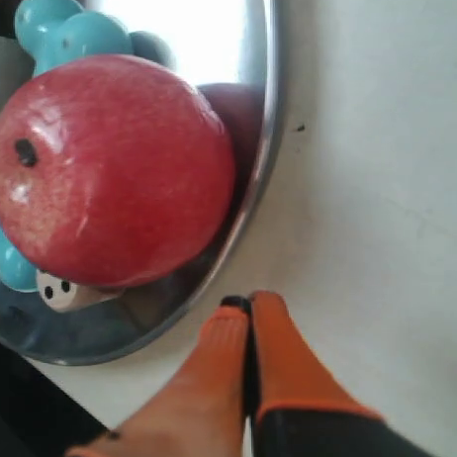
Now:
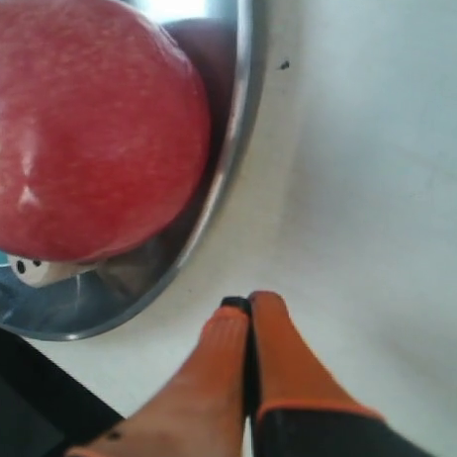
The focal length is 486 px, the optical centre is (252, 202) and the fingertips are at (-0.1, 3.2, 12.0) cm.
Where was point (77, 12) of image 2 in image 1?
[140, 80]
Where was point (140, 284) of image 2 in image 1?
[155, 315]
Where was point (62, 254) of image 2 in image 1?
[103, 278]
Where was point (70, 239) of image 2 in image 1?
[115, 265]
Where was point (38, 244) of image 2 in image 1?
[85, 269]
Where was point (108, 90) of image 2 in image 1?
[161, 143]
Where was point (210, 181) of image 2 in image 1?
[232, 223]
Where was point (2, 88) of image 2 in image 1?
[79, 138]
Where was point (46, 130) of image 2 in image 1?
[111, 173]
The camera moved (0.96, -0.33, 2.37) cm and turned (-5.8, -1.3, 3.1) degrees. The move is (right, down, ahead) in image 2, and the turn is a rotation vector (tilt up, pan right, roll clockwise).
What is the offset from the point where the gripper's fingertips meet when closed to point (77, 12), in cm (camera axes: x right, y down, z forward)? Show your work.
Same point in image 1: (140, 80)
Lens distortion: small
With the camera's turn undone = (140, 80) rotated by (5.8, 1.3, -3.1) degrees = (140, 33)
Disparity in x = 140 − 77 = 63 px
Pixels from centre = 140 − 252 = -112 px
Depth = (focal length × move right − pixels from centre × move ahead) ÷ disparity = (486 × 0.96 − (-112) × 2.37) ÷ 63 = (466.56 − (-265.44)) ÷ 63 = 732 ÷ 63 = 11.6 cm
Right of the camera = (x − centre x) × depth ÷ focal length = (77 − 252) × 11.6 ÷ 486 = -4.2 cm
Down from the camera = (y − centre y) × depth ÷ focal length = (12 − 202) × 11.6 ÷ 486 = -4.5 cm
From the fingertips = (right, down, depth) − fingertips = (-4.2, -4.5, 11.6) − (-0.1, 3.2, 12.0) = (-4.1, -7.7, -0.4) cm
Between the fingers? no
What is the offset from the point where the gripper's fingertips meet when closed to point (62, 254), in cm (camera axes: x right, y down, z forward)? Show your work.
Same point in image 1: (103, 278)
Lens distortion: small
With the camera's turn undone = (103, 278) rotated by (5.8, 1.3, -3.1) degrees = (120, 235)
Disparity in x = 120 − 62 = 58 px
Pixels from centre = 120 − 252 = -132 px
Depth = (focal length × move right − pixels from centre × move ahead) ÷ disparity = (486 × 0.96 − (-132) × 2.37) ÷ 58 = (466.56 − (-312.84)) ÷ 58 = 779.4 ÷ 58 = 13.4 cm
Right of the camera = (x − centre x) × depth ÷ focal length = (62 − 252) × 13.4 ÷ 486 = -5.2 cm
Down from the camera = (y − centre y) × depth ÷ focal length = (254 − 202) × 13.4 ÷ 486 = 1.4 cm
From the fingertips = (right, down, depth) − fingertips = (-5.2, 1.4, 13.4) − (-0.1, 3.2, 12.0) = (-5.1, -1.8, 1.4) cm
Between the fingers? no
